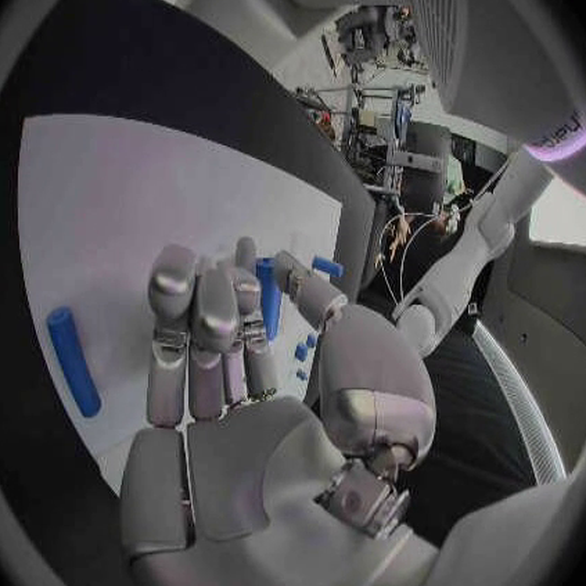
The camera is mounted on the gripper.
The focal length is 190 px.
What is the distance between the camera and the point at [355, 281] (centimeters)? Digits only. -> 64.0
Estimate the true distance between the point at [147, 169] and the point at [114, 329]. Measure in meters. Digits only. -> 0.079
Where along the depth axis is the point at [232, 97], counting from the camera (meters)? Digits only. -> 0.105
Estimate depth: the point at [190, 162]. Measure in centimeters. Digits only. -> 9.7
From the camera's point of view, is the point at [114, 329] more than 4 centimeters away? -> Yes
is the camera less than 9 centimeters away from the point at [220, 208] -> No
